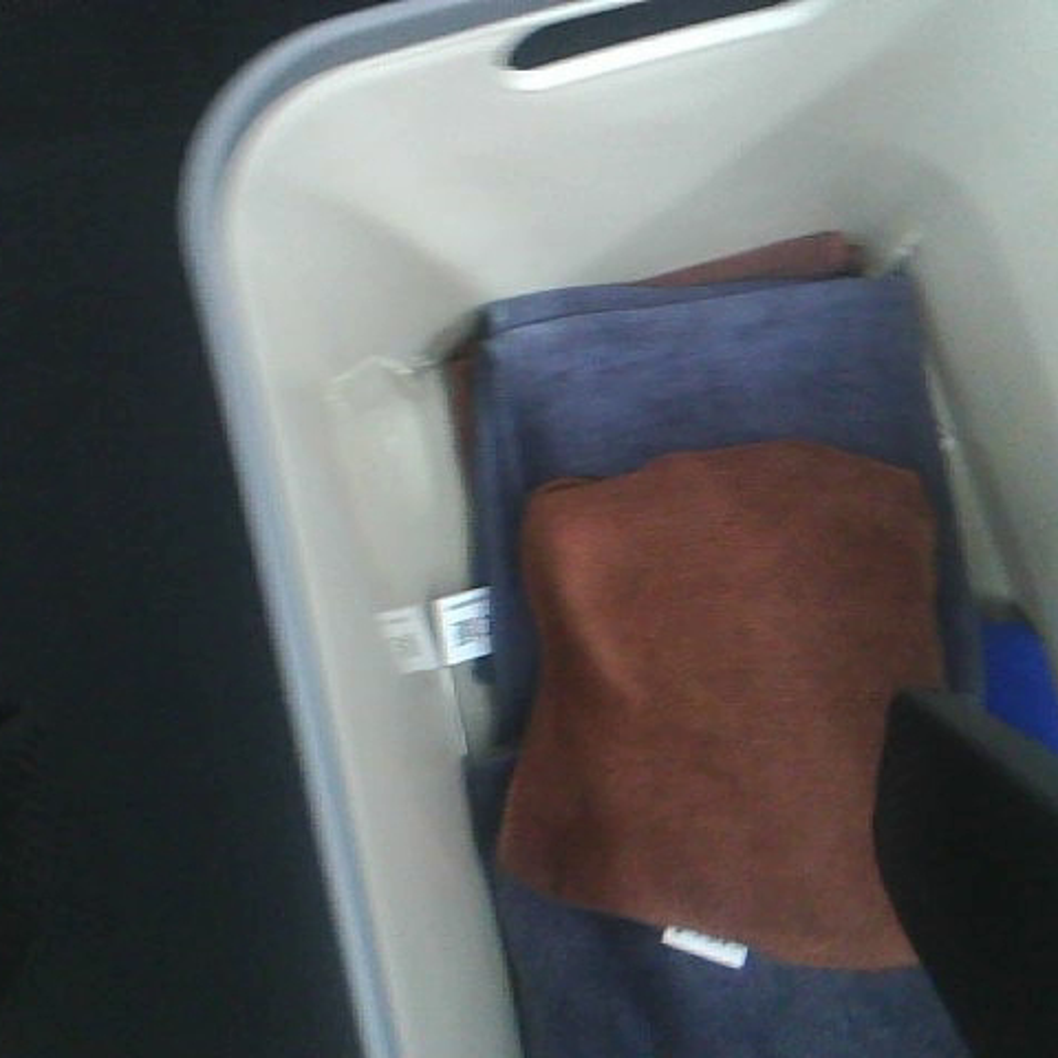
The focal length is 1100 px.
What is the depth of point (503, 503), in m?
0.418
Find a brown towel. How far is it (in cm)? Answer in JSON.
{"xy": [732, 600], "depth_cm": 34.2}
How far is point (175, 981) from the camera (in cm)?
42.0
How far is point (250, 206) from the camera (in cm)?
27.6
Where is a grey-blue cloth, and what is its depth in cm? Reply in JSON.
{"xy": [684, 369], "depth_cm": 42.0}
